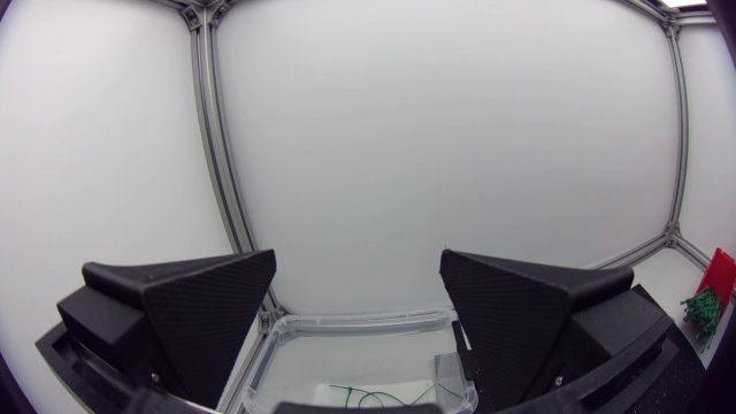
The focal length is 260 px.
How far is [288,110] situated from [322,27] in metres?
0.17

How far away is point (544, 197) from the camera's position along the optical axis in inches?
17.00

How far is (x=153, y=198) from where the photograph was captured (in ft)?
1.00

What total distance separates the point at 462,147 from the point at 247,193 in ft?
1.39

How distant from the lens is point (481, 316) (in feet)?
0.25

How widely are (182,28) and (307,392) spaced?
75.5 centimetres

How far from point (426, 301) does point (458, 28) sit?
0.56m

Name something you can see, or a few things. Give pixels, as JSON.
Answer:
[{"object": "transparent plastic bin", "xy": [344, 328]}]

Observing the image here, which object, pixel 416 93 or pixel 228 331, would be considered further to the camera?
pixel 416 93

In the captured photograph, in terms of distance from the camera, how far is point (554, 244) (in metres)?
0.46

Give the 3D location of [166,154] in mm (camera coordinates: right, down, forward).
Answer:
(-313, -54, 341)

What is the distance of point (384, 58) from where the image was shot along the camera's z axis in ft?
1.30

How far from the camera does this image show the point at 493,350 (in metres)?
0.07

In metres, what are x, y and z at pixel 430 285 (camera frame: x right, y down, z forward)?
(0.157, 0.211, 0.517)

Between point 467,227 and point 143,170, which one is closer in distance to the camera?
point 143,170

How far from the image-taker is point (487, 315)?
0.07 metres

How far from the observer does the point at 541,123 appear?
0.39 metres

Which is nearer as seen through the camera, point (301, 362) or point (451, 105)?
point (451, 105)
